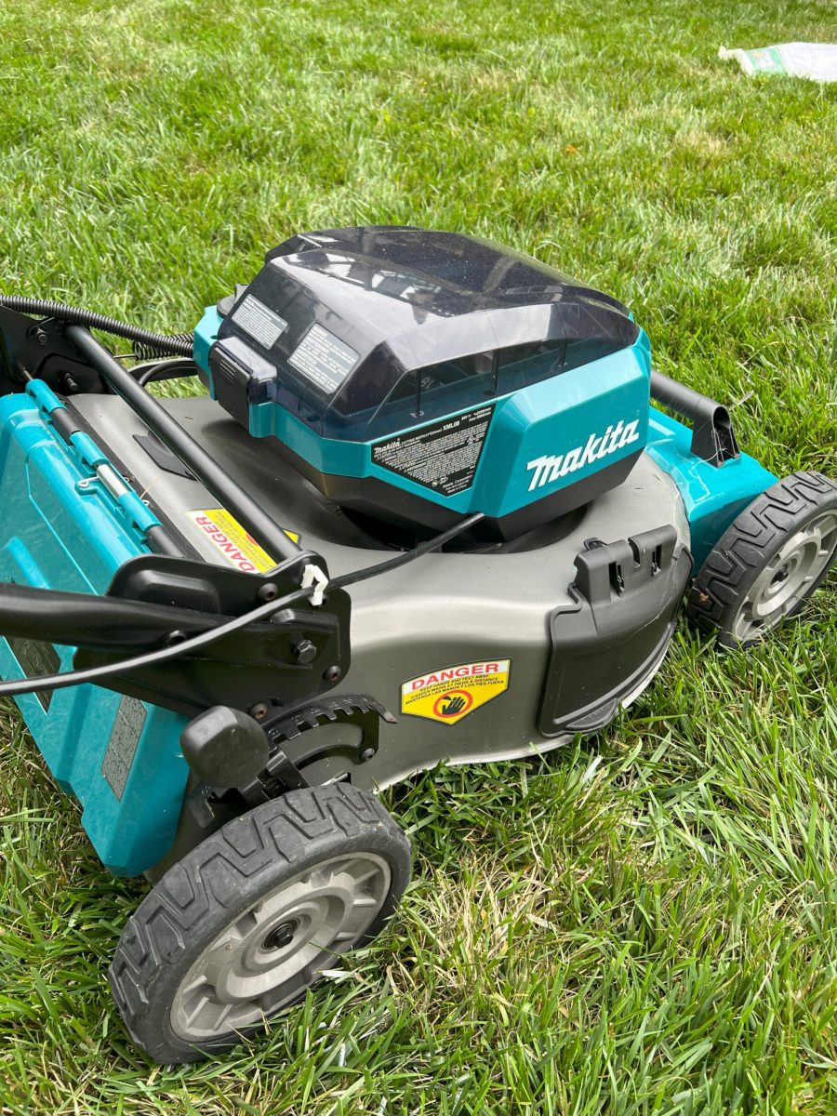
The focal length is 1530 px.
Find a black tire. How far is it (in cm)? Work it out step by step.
Position in the image: (235, 906)
Edge pixels: (126, 1025), (385, 810)
Size in pixels = sqrt((385 - 126)**2 + (1025 - 810)**2) = 337 px
Physical size ~ 20.1 cm
Distance from the camera = focal length * physical size / size in pixels = 1530 * 20.1 / 337 = 91.3 cm
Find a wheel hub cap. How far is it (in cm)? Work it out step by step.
Position in the image: (280, 945)
Edge pixels: (175, 1030), (385, 863)
Size in pixels = sqrt((385 - 175)**2 + (1030 - 863)**2) = 268 px
Physical size ~ 16.8 cm
Distance from the camera = focal length * physical size / size in pixels = 1530 * 16.8 / 268 = 95.9 cm
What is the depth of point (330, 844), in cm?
90.4
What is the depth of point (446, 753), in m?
1.084
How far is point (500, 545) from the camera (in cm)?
110.8
